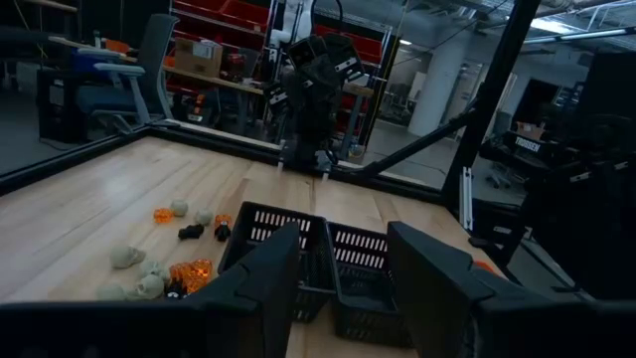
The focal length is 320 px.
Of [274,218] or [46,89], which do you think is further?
[46,89]

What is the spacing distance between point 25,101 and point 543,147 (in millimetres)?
4175

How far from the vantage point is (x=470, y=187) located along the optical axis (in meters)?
0.735

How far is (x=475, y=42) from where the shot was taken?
424.6cm

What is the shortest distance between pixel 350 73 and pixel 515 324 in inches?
22.33

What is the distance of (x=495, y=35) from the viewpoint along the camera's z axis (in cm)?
420.9

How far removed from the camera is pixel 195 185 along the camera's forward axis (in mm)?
555

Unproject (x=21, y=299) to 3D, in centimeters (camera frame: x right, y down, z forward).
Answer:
(-25.4, 10.0, 27.1)

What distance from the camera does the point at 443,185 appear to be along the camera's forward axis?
794mm

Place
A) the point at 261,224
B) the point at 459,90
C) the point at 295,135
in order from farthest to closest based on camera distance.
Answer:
the point at 459,90 → the point at 295,135 → the point at 261,224

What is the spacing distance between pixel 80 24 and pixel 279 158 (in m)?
3.981

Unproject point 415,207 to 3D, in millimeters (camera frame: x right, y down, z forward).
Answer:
(219, 58, 738)

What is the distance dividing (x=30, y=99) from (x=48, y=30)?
2.518 feet

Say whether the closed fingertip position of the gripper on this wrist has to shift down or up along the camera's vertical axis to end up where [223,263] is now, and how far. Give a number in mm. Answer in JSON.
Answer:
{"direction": "down", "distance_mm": 57}

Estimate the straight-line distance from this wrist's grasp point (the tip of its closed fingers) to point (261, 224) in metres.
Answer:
0.327

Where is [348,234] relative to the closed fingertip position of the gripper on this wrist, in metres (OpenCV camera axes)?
(0.027, 0.051, 0.323)

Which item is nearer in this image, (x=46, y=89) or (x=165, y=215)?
(x=165, y=215)

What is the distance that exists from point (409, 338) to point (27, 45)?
4.178 m

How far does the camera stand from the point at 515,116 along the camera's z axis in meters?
4.446

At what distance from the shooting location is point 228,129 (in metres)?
2.821

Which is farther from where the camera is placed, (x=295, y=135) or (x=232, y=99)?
(x=232, y=99)

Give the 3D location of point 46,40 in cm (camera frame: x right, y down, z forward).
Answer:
(-247.9, -128.0, 288.4)

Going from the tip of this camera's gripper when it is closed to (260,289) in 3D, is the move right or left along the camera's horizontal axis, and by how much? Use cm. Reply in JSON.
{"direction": "left", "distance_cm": 2.1}

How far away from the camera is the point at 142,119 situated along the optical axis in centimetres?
221.1

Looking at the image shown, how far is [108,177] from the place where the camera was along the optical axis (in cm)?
50.4

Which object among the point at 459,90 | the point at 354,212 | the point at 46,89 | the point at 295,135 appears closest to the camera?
the point at 354,212

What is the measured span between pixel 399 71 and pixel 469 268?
15.425 ft
